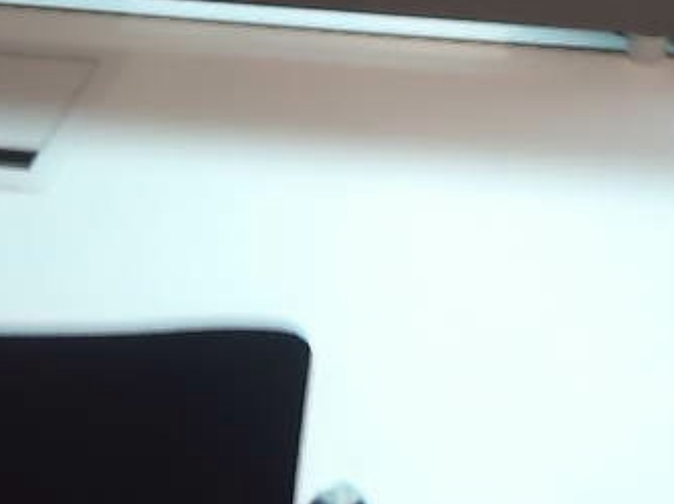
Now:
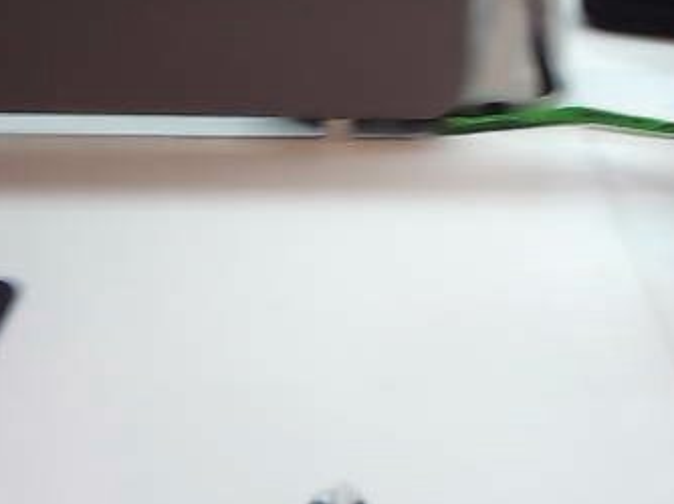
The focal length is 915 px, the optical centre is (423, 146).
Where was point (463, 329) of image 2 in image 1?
out of view
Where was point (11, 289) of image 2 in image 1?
[298, 353]
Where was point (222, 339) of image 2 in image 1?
[599, 488]
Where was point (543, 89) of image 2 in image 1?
out of view
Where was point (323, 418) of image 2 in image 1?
out of view
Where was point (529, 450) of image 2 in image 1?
out of view
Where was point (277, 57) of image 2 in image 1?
out of view
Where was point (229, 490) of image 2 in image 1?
out of view
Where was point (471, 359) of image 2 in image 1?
out of view
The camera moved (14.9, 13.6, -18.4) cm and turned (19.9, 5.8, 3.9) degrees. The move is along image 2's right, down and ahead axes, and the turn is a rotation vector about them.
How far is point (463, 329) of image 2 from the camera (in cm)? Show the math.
Match in image 1: out of view, so can't triangulate
Depth ≈ 48.3 cm
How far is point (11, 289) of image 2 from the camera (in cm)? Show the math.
Match in image 1: (298, 353)
Lens distortion: small
Corrected for the turn = (298, 353) rotated by (-19.9, -5.8, -3.9) degrees = (202, 755)
Shift in y = 755 − 289 = 466 px
Pixels from centre = 755 − 146 = 609 px
Depth = (focal length × move down − pixels from centre × move ahead) ÷ shift = (915 × 13.6 − 609 × (-18.4)) ÷ 466 = (12444 − (-11205.6)) ÷ 466 = 23649.6 ÷ 466 = 50.8 cm
